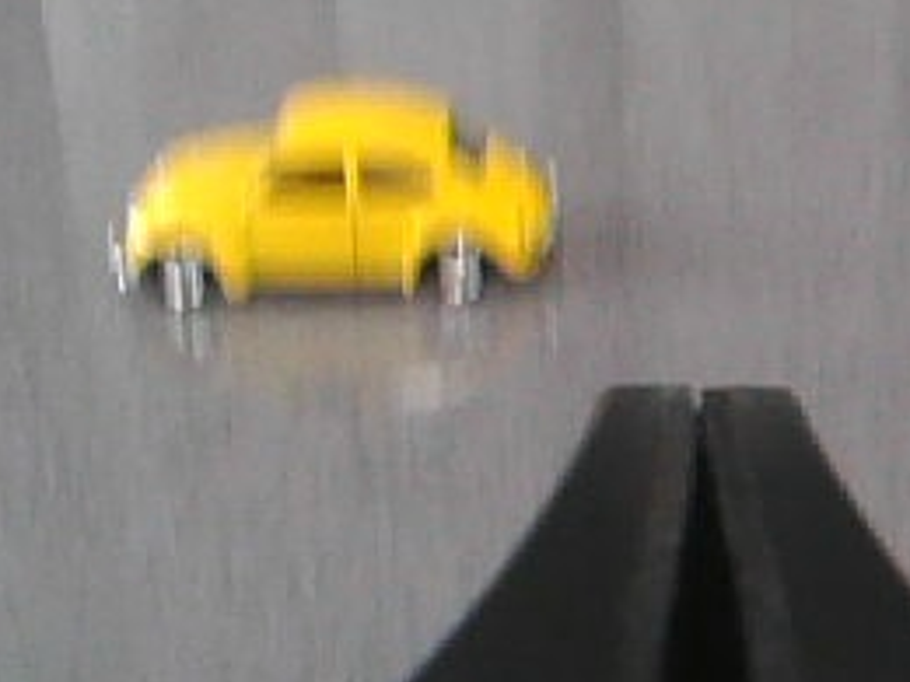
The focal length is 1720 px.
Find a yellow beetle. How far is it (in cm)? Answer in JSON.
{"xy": [341, 208], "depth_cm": 42.7}
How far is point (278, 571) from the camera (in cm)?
33.2
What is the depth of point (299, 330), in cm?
41.7
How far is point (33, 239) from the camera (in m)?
0.463
